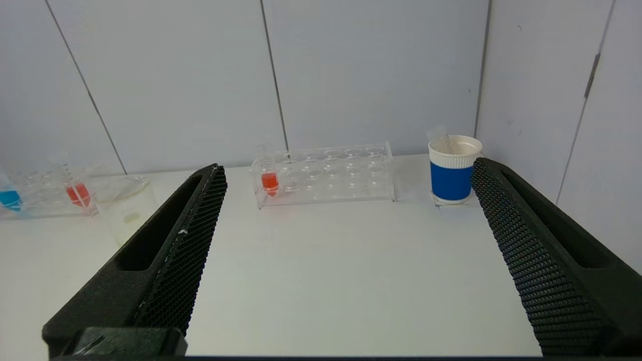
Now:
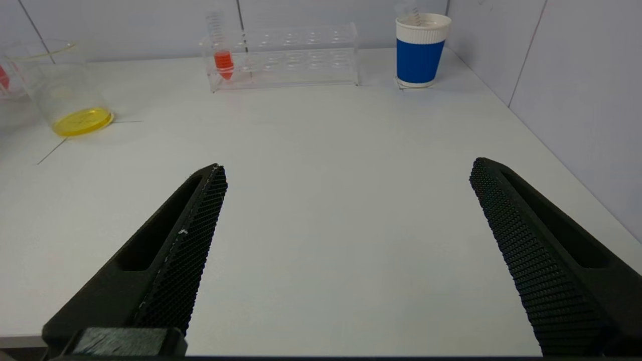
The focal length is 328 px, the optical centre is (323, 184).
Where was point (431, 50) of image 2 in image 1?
[462, 173]
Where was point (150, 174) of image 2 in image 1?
[204, 308]
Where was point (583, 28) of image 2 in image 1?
[615, 178]
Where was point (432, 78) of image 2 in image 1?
[467, 195]
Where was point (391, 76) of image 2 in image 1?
[427, 190]
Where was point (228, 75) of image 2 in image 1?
[273, 193]
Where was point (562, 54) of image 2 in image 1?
[598, 195]
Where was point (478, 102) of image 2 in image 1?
hidden
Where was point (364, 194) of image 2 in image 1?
[407, 343]
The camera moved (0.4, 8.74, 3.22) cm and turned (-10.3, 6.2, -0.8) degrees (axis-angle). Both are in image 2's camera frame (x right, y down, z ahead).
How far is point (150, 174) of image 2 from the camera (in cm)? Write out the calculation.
Match in image 1: (204, 308)
Lens distortion: small
Corrected for the turn = (204, 308) rotated by (10.3, -6.2, 0.8) degrees = (168, 246)
Shift in y = 246 - 174 = 72 px
Pixels from centre = 246 - 184 = 62 px
Depth = (focal length * move down - pixels from centre * move ahead) / shift = (328 * 8.74 - 62 * 3.22) / 72 = (2866.72 - 199.64) / 72 = 2667.08 / 72 = 37.0 cm
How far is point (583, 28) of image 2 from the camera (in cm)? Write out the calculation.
Match in image 1: (615, 178)
Lens distortion: small
Corrected for the turn = (615, 178) rotated by (10.3, -6.2, 0.8) degrees = (562, 125)
Shift in y = 125 - 28 = 97 px
Pixels from centre = 125 - 184 = -59 px
Depth = (focal length * move down - pixels from centre * move ahead) / shift = (328 * 8.74 - (-59) * 3.22) / 97 = (2866.72 - (-189.98)) / 97 = 3056.7 / 97 = 31.5 cm
